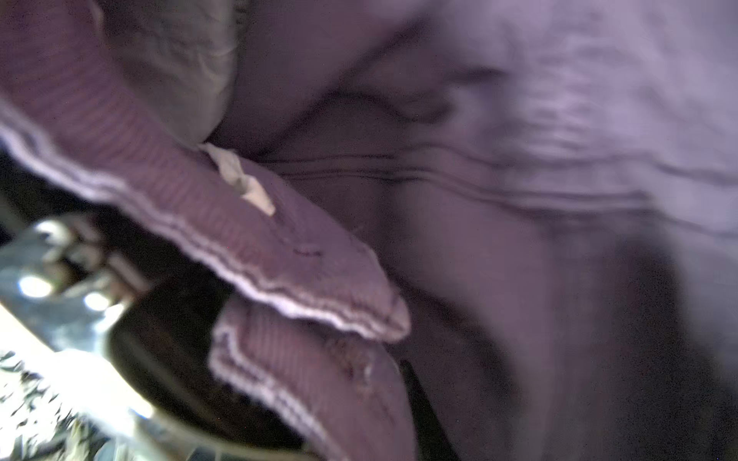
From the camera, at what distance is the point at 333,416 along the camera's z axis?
0.168 ft

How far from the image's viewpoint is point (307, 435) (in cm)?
4.7

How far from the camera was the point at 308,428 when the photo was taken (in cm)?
4.8

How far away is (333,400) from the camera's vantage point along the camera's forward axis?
5.3 centimetres

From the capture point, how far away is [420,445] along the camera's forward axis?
0.201 ft
